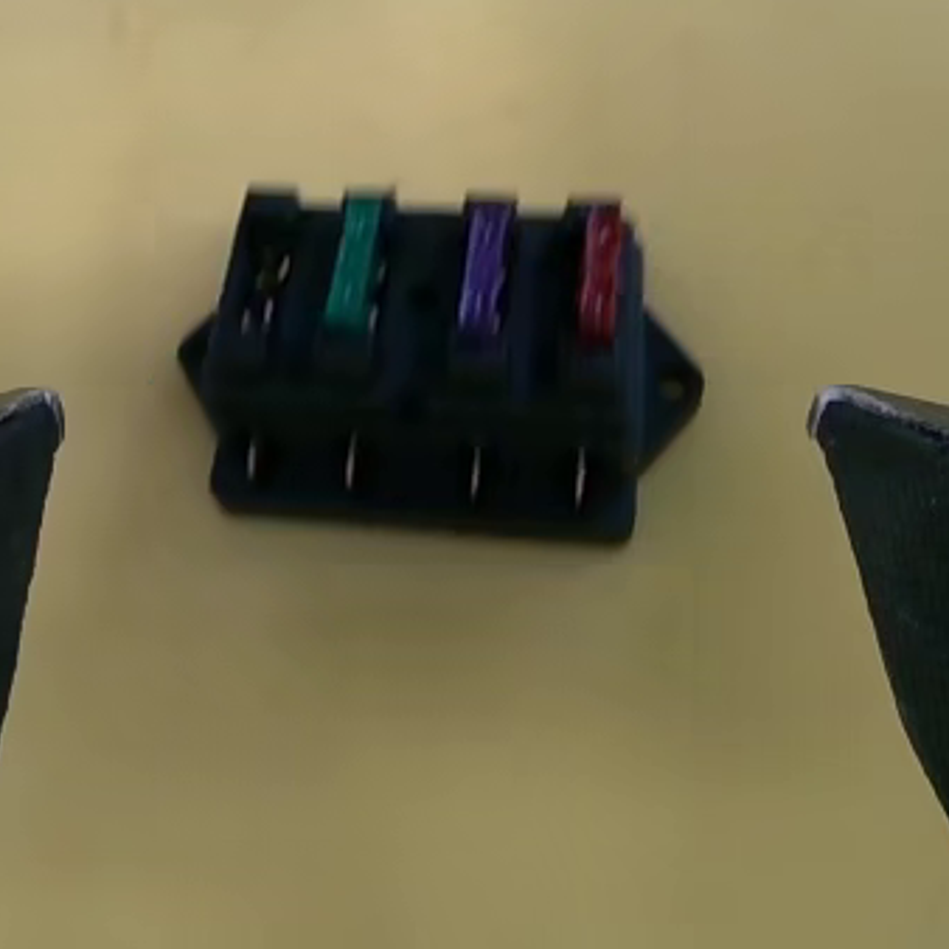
**Question:** Please tell me how long the black fuse box is.
**Answer:** 8.3 centimetres.

**Question:** For a two-finger grasp, how wide is the black fuse box?
**Answer:** 4.6 centimetres.

**Question:** please estimate depth for the red fuse at <599, 282>
**Answer:** 15.1 centimetres.

